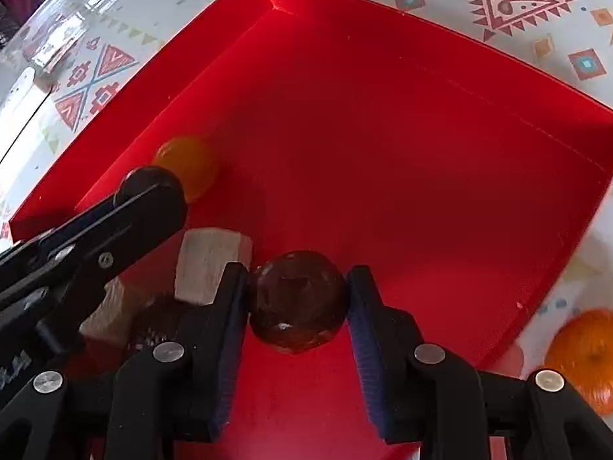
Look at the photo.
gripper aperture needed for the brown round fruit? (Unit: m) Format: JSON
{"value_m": 0.027}
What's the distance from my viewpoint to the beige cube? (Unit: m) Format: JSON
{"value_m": 0.152}
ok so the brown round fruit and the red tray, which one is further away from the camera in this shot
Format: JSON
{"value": "red tray"}
